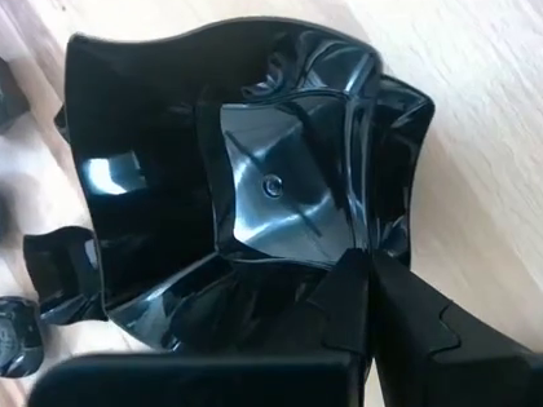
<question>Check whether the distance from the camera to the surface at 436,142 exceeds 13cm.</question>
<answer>yes</answer>
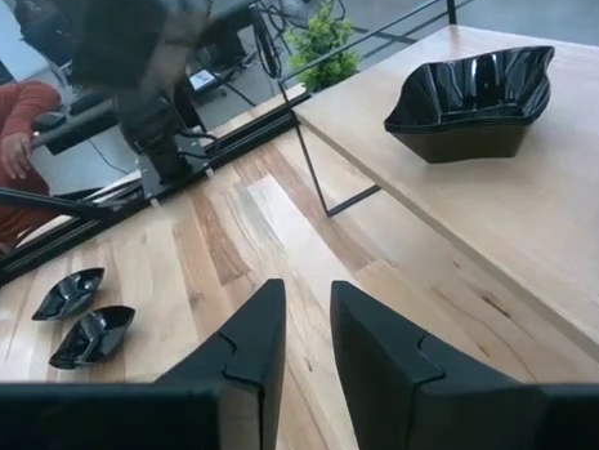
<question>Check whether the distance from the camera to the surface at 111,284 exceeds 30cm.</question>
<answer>yes</answer>
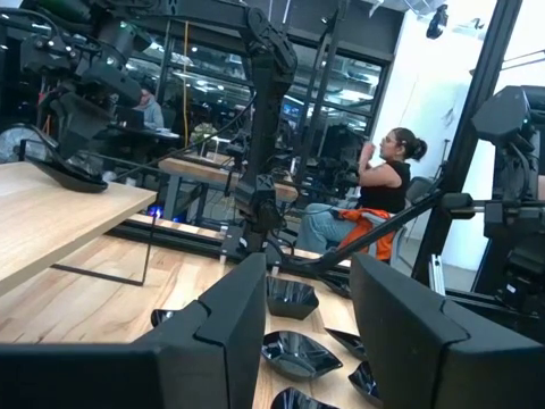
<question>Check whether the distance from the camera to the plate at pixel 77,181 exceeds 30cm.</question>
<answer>yes</answer>
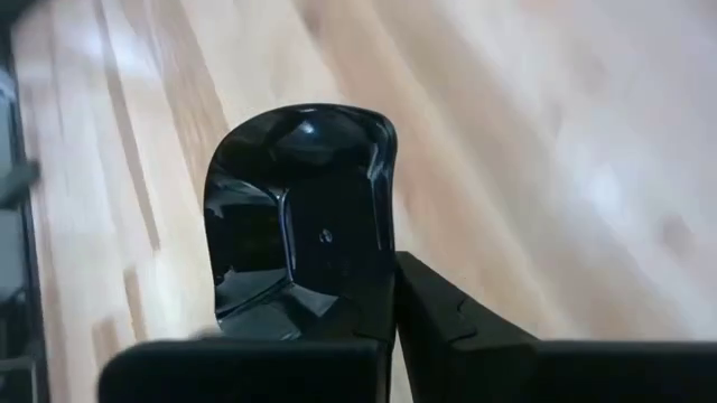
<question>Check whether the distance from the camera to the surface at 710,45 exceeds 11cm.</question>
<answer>yes</answer>
